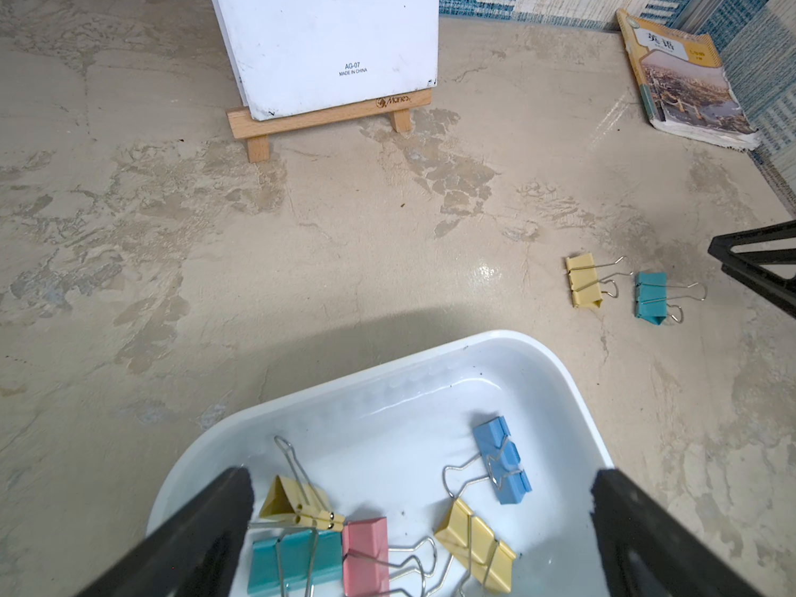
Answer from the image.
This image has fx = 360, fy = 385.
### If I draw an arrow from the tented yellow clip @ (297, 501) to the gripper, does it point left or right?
right

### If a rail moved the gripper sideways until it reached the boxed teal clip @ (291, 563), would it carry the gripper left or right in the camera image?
left

